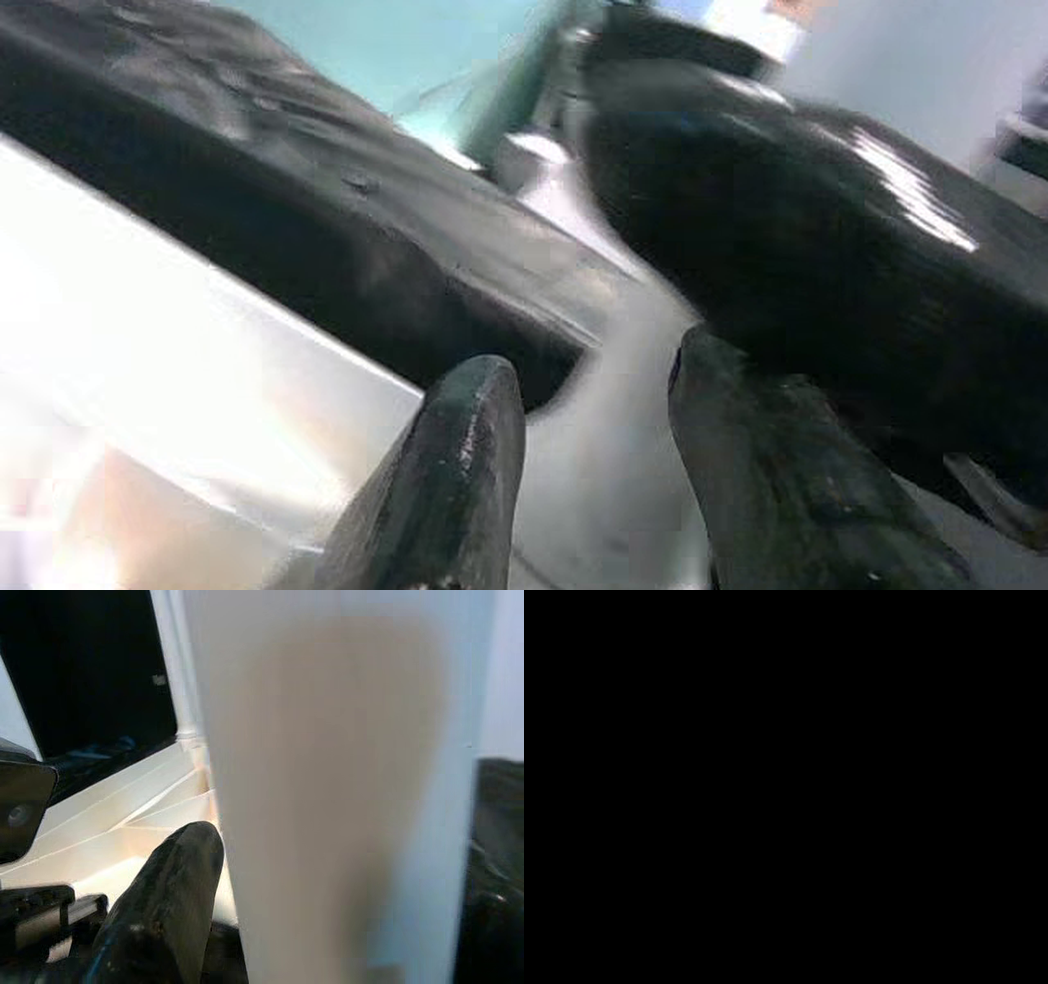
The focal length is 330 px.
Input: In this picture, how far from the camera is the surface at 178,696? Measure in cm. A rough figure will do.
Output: 73
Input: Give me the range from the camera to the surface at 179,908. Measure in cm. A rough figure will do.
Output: 6
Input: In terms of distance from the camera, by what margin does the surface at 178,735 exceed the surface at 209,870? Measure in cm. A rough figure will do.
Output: 67
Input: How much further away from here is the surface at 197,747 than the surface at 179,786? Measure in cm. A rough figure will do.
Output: 20
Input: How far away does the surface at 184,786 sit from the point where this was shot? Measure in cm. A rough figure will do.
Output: 54
